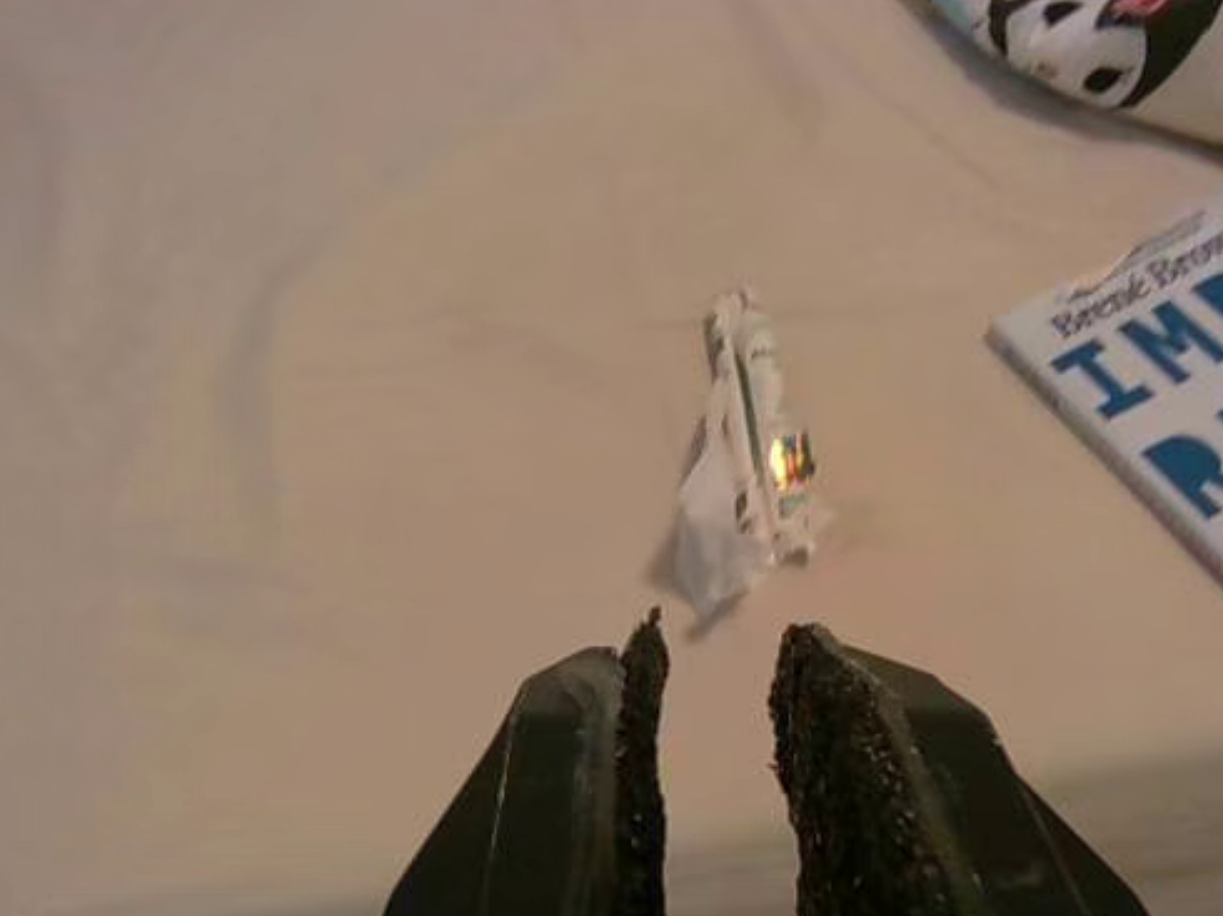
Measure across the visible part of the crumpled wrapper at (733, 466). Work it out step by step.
Real size ≈ 5.8 cm
Edges: (687, 456), (814, 484)
Apparent size = sqrt((814 - 687)^2 + (484 - 456)^2) = 130 px
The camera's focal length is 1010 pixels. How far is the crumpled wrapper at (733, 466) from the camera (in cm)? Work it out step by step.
Distance = focal length * real size / apparent size = 1010 * 5.8 / 130 = 45.1 cm
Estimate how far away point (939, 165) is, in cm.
53.2
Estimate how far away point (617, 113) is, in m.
0.577
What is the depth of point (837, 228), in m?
0.510
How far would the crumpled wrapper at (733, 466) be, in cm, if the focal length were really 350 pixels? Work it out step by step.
Distance = focal length * real size / apparent size = 350 * 5.8 / 130 = 15.6 cm
